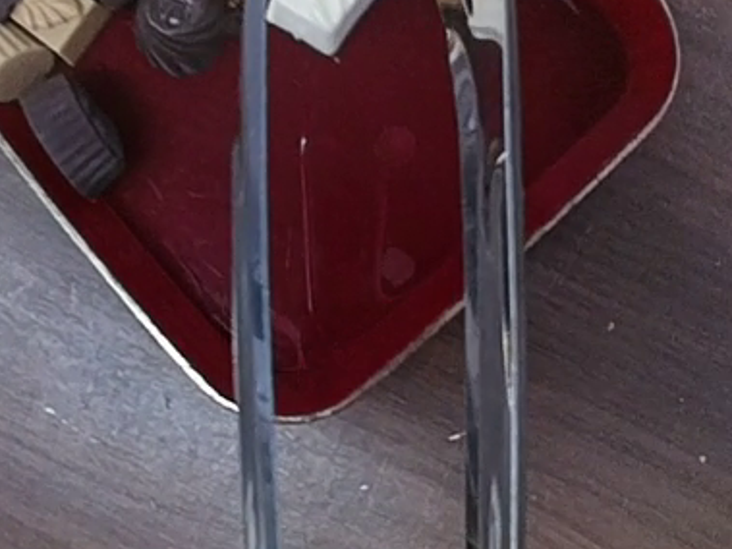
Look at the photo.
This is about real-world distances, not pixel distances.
Operator: Let me check the distance from the spot at pixel (358,12) to the spot at pixel (418,254).
Robot: About 0.070 m.
Operator: I want to know how far the spot at pixel (313,287) is from the camera.
Robot: 0.186 m.
Operator: Depth reading at the spot at pixel (176,387)?
Robot: I'd say 0.187 m.
Operator: How far is the spot at pixel (176,387) from the spot at pixel (665,279)?
Robot: It's about 0.154 m.
Operator: How far does the spot at pixel (313,287) sit from the spot at pixel (400,126)?
Robot: Roughly 0.052 m.
